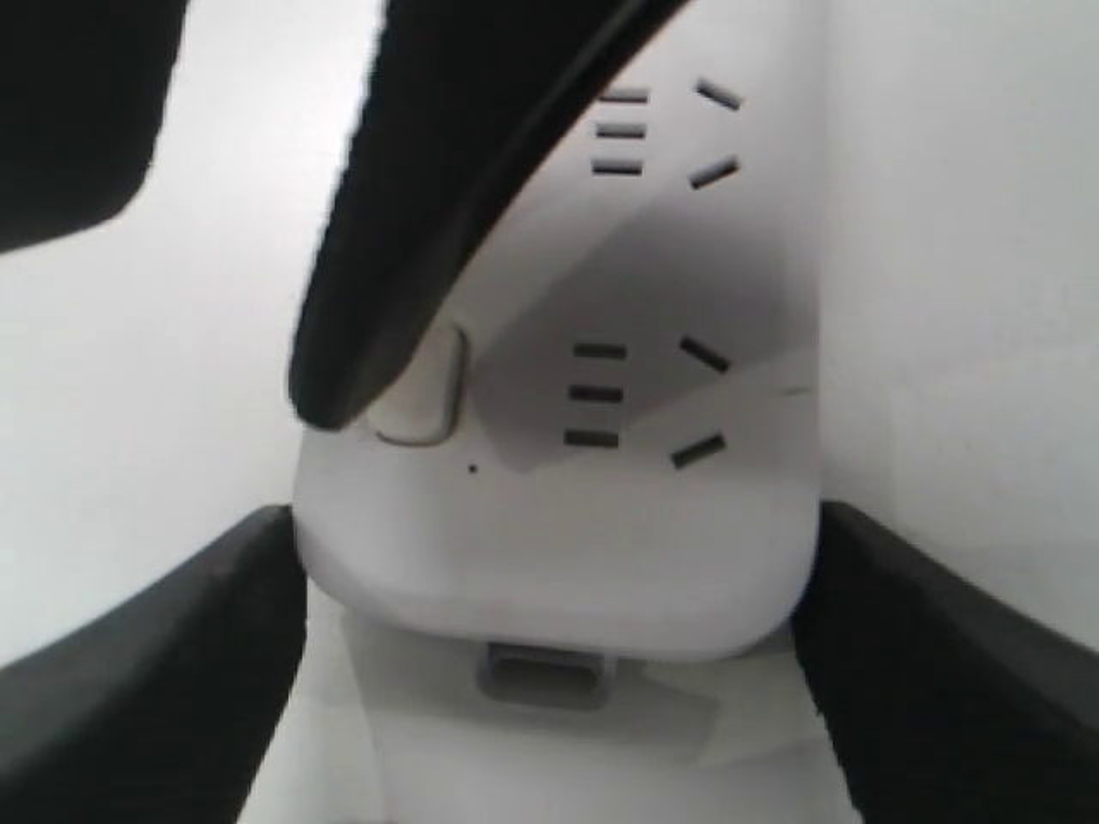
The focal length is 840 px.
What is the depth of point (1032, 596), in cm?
13.0
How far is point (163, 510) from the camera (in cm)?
14.6
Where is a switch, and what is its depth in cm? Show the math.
Position in the image: (414, 412)
Edge pixels: (392, 442), (464, 350)
Apparent span = √((464 − 392)² + (442 − 350)²) = 117 px
Actual span ≈ 1.6 cm
Depth = focal length × actual span / apparent span = 840 × 1.6 / 117 = 11.5 cm
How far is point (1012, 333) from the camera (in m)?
0.144
